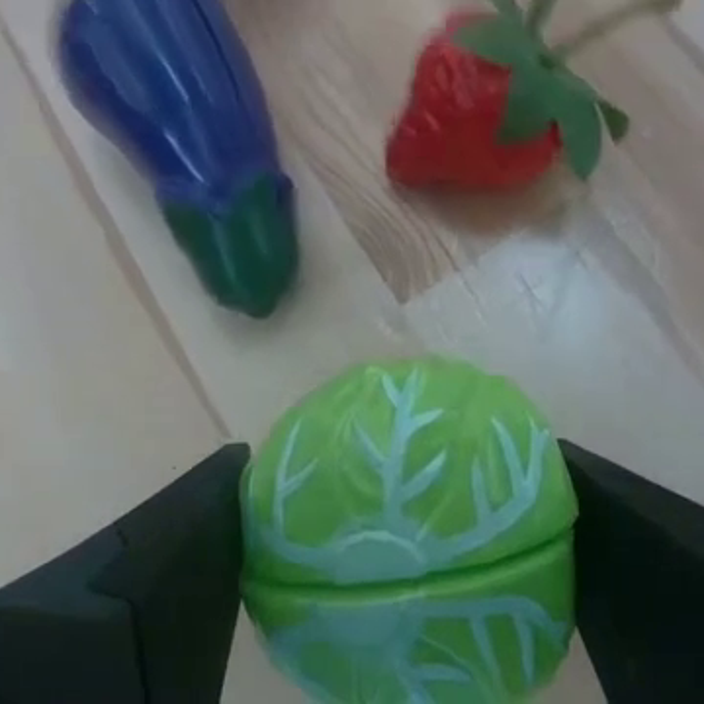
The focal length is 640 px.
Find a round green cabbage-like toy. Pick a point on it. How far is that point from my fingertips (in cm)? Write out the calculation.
Where the fingertips would meet: at (396, 463), depth ~ 10.9 cm
Round green cabbage-like toy: at (407, 499), depth ~ 8.0 cm
Forward = object depth - fingertip depth = 8.0 - 10.9 = -2.9 cm
Right of the fingertips ~ -0.1 cm
Down from the fingertips ~ 0.0 cm
Total distance = sqrt(forward**2 + right**2 + down**2) = sqrt((-2.9)**2 + (-0.1)**2 + 0.0**2) = 2.9 cm
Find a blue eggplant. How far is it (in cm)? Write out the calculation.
Pixel: (161, 79)
Edges: (147, 173), (263, 96)
Apparent size = sqrt((263 - 147)**2 + (173 - 96)**2) = 139 px
True size ~ 2.7 cm
Distance from the camera = focal length * true size / apparent size = 640 * 2.7 / 139 = 12.4 cm
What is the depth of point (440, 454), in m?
0.081
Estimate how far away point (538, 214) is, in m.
0.129
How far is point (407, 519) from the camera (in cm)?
7.9
